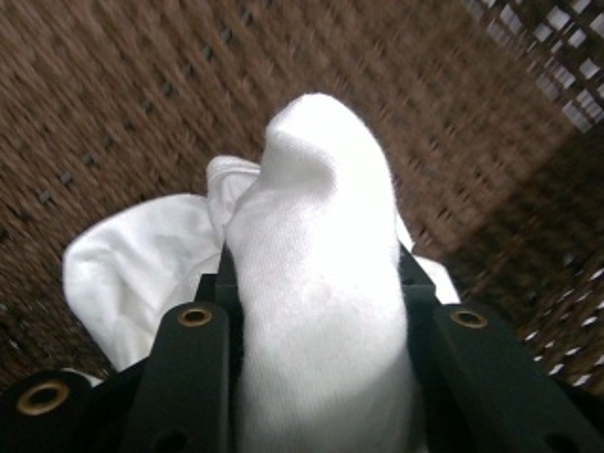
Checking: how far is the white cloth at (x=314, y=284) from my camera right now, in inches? The white cloth at (x=314, y=284) sits about 3.1 inches away.
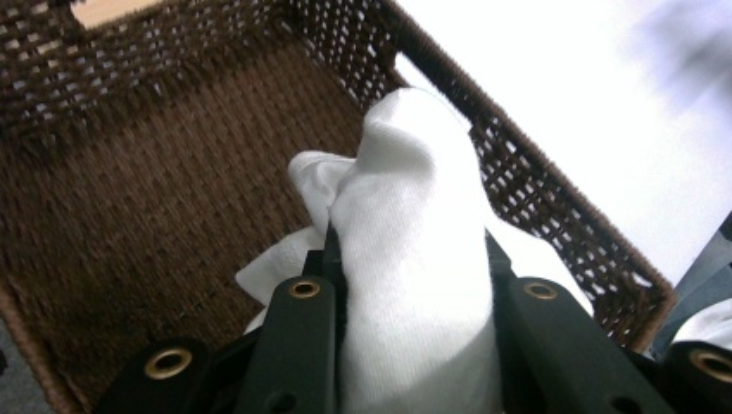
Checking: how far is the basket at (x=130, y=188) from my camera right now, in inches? The basket at (x=130, y=188) sits about 11.5 inches away.
